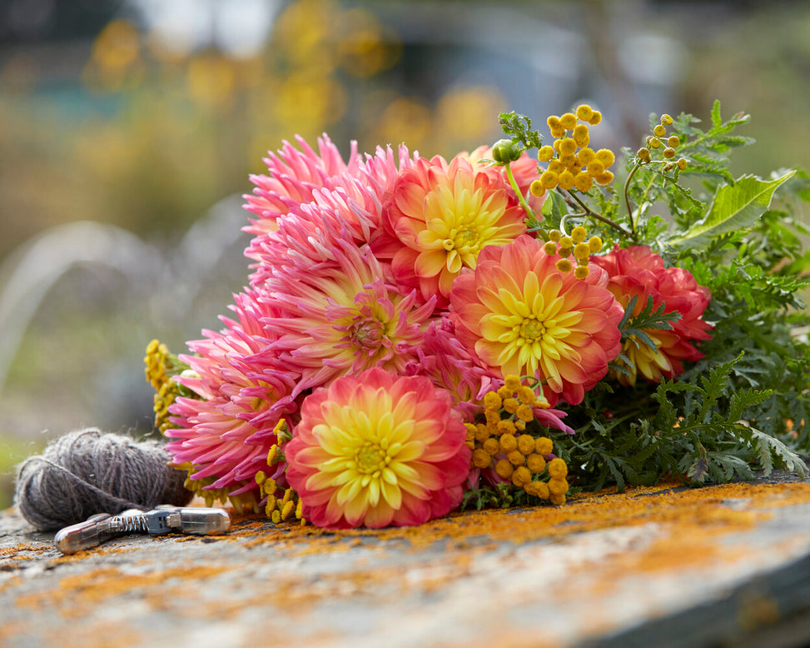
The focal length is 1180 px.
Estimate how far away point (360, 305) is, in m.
0.62
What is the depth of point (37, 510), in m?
0.71
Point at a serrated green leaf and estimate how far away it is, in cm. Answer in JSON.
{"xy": [731, 209], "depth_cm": 67.9}
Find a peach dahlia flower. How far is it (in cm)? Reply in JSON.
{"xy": [378, 452], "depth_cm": 57.2}
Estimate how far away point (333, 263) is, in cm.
63.3
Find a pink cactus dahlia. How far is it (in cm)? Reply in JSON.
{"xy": [231, 407], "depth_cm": 64.2}
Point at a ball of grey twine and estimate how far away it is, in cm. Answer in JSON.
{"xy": [96, 479], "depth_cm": 69.7}
